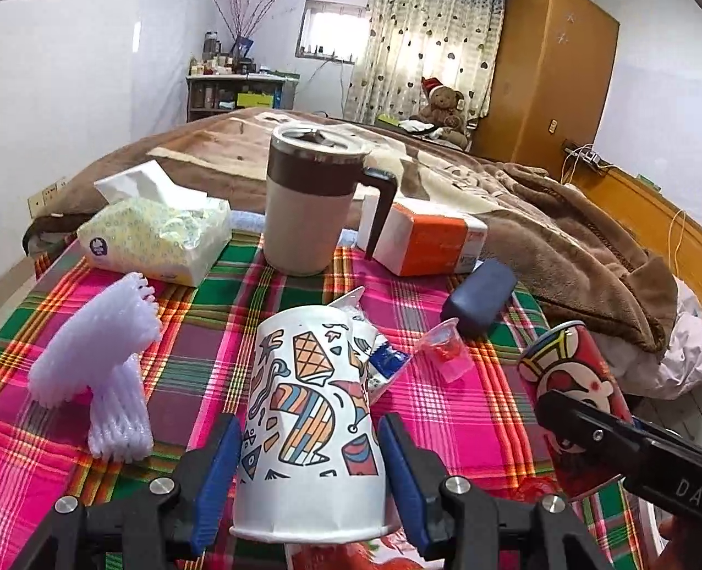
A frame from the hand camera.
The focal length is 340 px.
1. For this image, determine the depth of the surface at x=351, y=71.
approx. 226.9 centimeters
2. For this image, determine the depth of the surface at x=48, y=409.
approx. 14.7 centimeters
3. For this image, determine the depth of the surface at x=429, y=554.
approx. 5.7 centimeters
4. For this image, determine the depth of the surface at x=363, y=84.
approx. 226.3 centimeters
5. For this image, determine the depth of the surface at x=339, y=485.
approx. 7.8 centimeters
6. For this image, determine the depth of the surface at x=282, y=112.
approx. 162.7 centimeters
